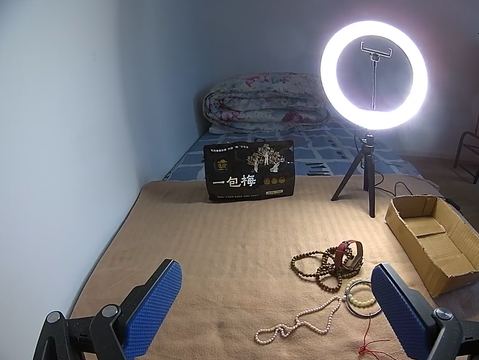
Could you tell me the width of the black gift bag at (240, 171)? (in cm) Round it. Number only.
15
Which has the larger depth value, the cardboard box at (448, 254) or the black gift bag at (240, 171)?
black gift bag
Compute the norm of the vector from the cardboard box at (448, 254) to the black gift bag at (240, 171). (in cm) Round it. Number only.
55
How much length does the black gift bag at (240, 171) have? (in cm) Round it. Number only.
24
